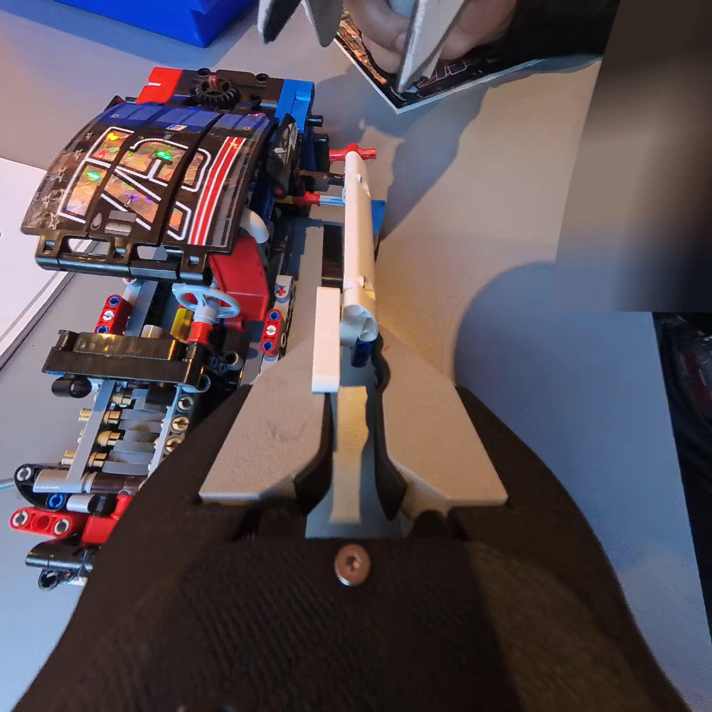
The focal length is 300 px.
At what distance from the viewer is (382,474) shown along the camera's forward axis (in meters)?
0.075

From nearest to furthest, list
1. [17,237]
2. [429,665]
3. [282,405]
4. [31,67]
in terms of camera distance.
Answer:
1. [429,665]
2. [282,405]
3. [17,237]
4. [31,67]

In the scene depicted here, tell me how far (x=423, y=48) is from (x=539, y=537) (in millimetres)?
170

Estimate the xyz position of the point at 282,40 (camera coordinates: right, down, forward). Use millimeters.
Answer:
(-63, -267, 253)

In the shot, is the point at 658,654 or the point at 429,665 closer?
the point at 429,665

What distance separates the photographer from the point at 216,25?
0.243 meters

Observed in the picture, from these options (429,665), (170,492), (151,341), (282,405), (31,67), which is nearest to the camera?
(429,665)

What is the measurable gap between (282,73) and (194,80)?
0.115m

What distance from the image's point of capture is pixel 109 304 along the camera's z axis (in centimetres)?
14.9

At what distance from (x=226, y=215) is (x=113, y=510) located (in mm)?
121

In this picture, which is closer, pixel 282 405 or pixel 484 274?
pixel 282 405

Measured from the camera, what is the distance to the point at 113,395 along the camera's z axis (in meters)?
0.121

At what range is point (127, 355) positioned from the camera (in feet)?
0.355

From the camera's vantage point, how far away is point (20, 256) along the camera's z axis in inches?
6.93

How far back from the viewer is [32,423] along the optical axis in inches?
5.83

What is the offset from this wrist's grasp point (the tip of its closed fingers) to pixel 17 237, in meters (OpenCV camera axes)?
(-0.204, -0.057, 0.028)

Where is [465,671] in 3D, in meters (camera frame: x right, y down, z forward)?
(0.014, 0.042, 0.040)

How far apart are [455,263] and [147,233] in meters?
0.158

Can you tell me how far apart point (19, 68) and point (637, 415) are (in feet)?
1.603

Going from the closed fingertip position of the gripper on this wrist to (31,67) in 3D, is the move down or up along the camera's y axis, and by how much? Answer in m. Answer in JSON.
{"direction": "up", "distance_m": 0.210}

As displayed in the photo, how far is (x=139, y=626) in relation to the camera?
0.142 ft

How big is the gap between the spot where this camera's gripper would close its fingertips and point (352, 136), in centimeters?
16.1

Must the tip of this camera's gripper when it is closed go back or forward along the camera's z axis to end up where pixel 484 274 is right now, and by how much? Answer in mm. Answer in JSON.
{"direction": "forward", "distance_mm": 32}

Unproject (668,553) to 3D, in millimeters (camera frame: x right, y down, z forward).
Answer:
(143, 91, 137)

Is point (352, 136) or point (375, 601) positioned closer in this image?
point (375, 601)

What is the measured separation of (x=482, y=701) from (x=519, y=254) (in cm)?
20.6

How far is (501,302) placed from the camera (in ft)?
0.585
